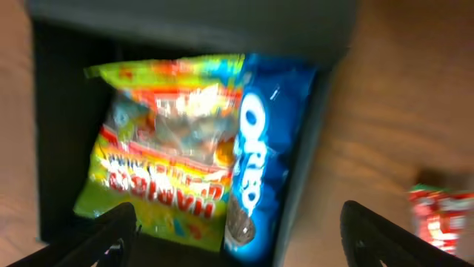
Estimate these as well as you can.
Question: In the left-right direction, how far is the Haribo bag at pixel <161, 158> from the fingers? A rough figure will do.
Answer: It's 7 cm left.

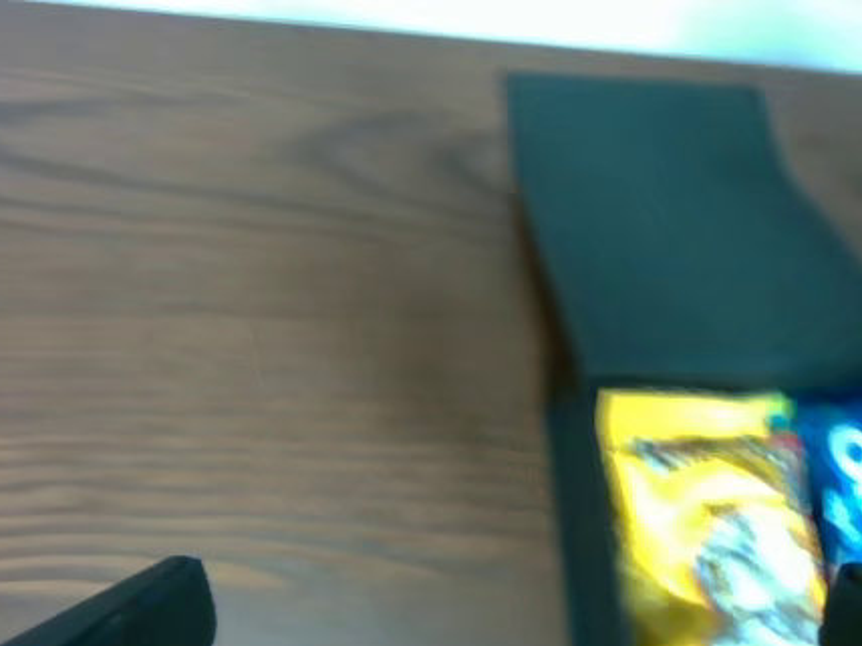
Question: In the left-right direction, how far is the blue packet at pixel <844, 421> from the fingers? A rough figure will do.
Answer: It's 18 cm right.

